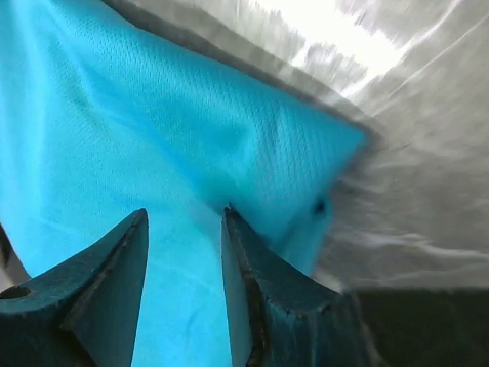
- How far back from the lens is the teal cloth at (x=102, y=121)? Report lengths in centimetres. No need to be exact.
- Roughly 18 centimetres from the viewpoint.
- Looking at the image, how far left or right of the fingertips is the teal cloth at (x=102, y=121)? Report lengths in centimetres. No need to be exact.
- Close to 4 centimetres to the left.
